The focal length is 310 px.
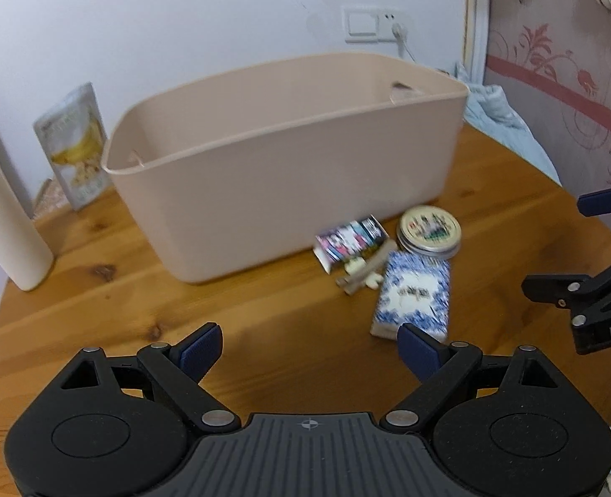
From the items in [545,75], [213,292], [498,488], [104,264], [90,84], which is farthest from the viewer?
[545,75]

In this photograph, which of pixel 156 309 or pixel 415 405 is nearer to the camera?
pixel 415 405

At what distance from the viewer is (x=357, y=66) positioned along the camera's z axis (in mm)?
341

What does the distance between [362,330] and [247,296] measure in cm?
9.0

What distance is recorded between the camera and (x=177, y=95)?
0.962 ft

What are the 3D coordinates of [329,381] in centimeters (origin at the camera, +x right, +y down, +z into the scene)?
(1.5, 8.3, 18.1)

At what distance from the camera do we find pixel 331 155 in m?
0.19

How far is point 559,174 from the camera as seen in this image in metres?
0.59

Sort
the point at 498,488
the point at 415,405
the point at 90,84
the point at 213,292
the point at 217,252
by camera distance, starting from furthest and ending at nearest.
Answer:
1. the point at 90,84
2. the point at 213,292
3. the point at 217,252
4. the point at 415,405
5. the point at 498,488

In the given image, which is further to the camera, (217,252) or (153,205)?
(217,252)

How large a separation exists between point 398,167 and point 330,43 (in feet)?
1.72

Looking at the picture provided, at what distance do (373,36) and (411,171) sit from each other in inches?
22.19

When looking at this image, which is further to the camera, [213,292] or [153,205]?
[213,292]

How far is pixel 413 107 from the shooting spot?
186mm

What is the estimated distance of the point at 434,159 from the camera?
237mm

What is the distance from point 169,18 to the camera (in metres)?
0.42

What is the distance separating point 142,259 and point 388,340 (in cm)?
23.3

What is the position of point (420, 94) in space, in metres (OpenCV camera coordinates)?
(0.122, -0.165, 0.290)

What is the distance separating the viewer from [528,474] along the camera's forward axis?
0.111 feet

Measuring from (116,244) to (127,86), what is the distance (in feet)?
1.25

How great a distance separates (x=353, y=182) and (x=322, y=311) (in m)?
0.09

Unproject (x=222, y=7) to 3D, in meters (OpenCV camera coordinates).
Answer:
(-0.160, -0.459, 0.447)

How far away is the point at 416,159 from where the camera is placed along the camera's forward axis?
22.7 cm
